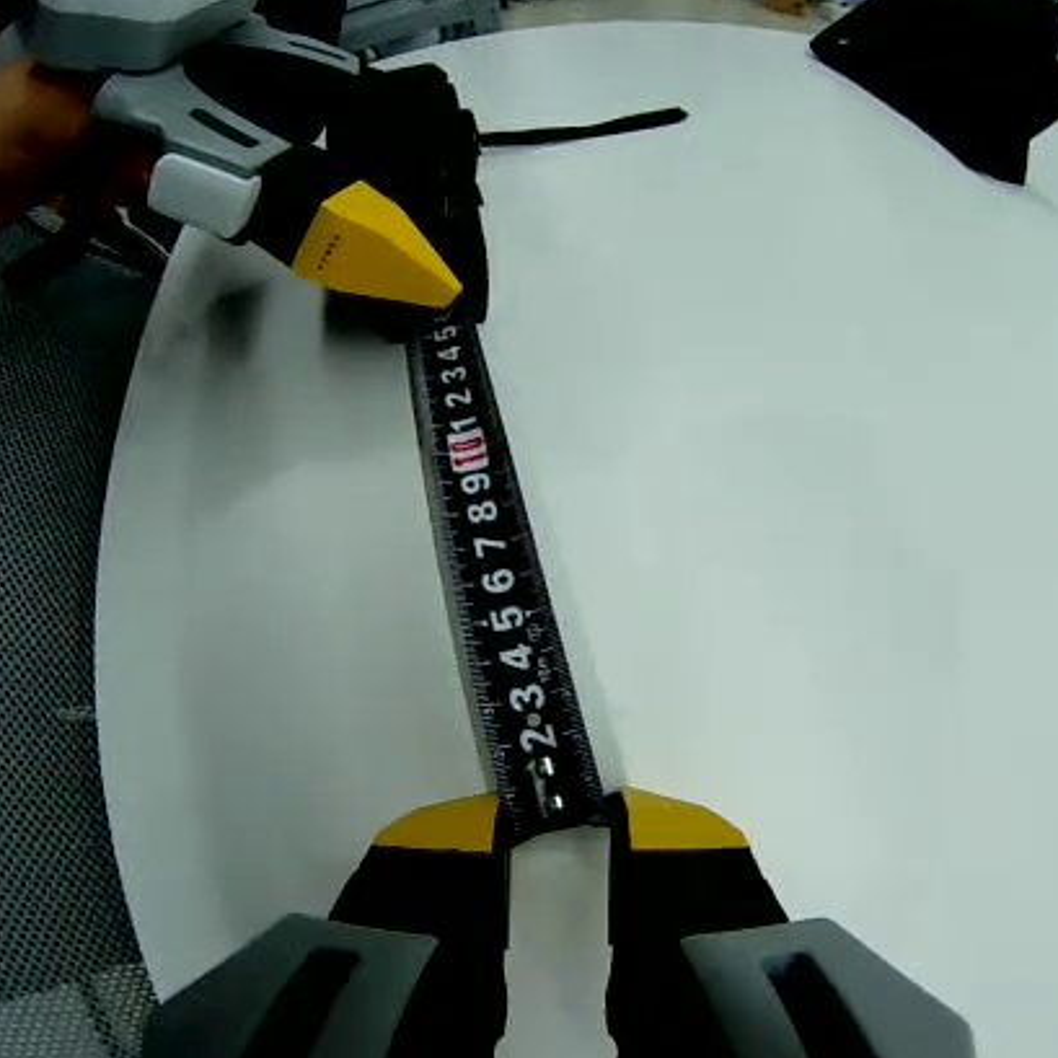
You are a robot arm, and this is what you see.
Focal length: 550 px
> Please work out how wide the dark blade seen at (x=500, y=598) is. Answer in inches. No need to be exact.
1
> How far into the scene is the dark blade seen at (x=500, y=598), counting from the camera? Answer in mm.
126
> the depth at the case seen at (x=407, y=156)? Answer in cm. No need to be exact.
15
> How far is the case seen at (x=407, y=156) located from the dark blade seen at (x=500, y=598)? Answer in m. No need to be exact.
0.15
